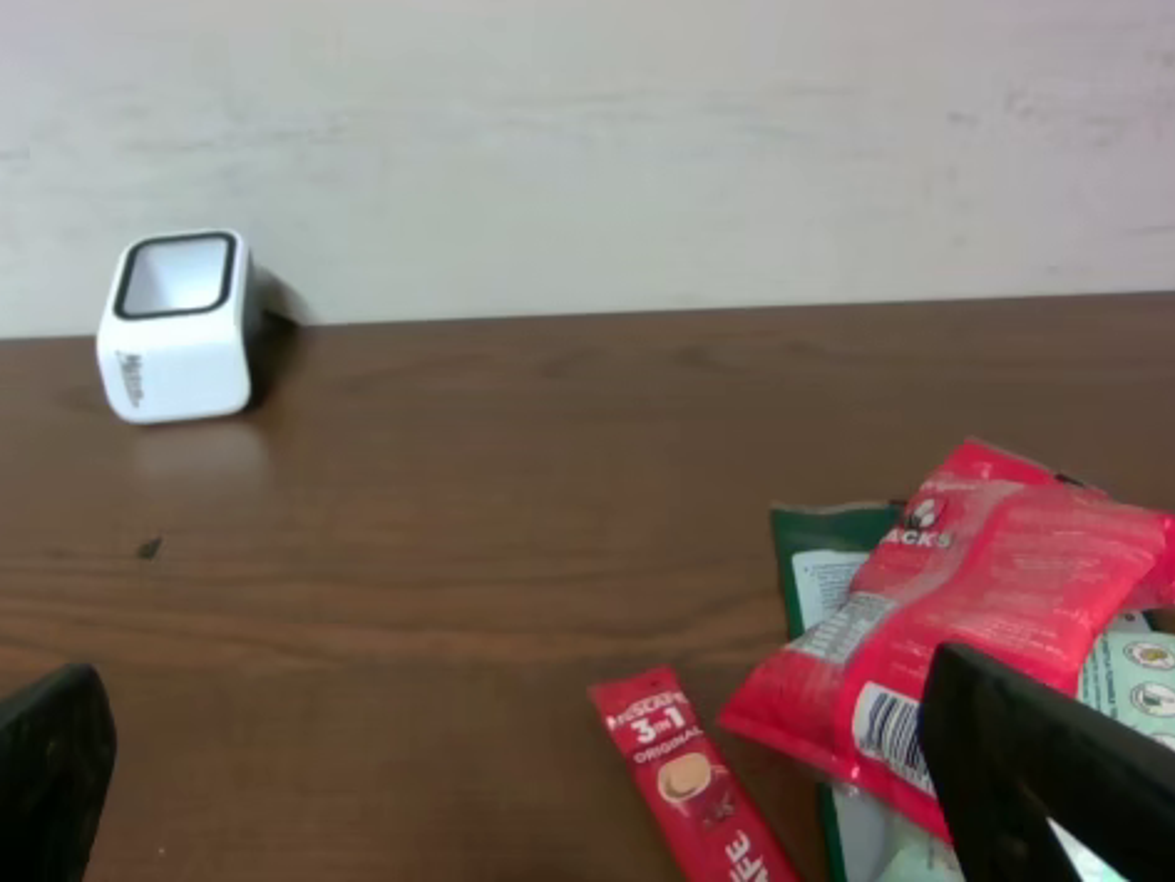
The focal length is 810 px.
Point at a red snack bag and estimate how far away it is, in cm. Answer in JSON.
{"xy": [724, 845], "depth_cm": 23.9}
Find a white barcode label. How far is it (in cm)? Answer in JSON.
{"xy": [885, 709], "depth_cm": 23.1}
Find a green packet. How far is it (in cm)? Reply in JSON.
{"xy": [823, 537], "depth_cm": 37.0}
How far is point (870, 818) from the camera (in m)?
0.24
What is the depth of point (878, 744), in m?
0.23
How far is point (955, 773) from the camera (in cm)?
8.7
